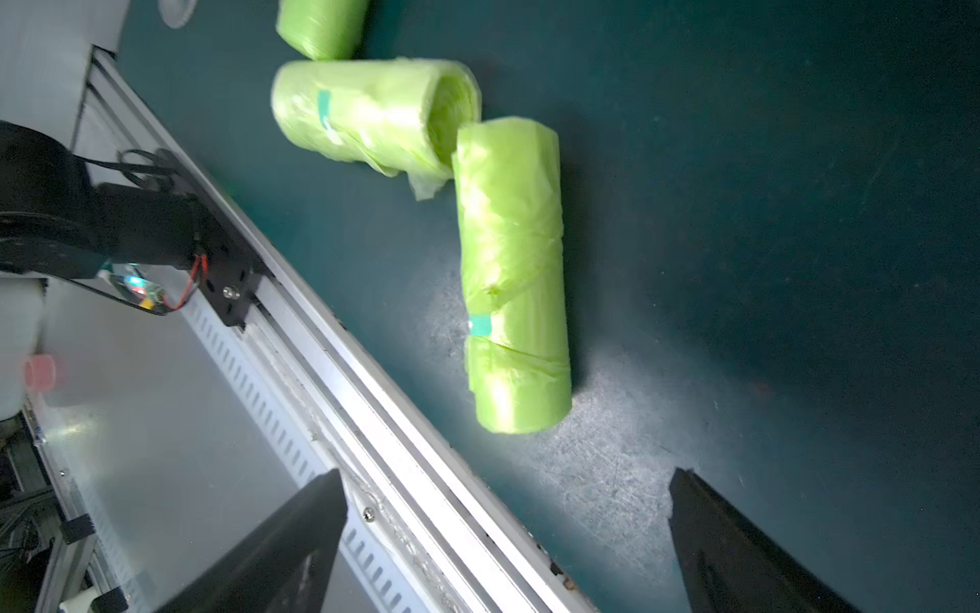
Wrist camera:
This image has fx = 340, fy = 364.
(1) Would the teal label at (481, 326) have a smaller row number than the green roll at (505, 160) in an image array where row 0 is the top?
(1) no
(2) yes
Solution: 1
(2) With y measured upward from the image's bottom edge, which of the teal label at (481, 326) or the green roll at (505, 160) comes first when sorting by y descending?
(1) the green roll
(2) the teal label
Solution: 1
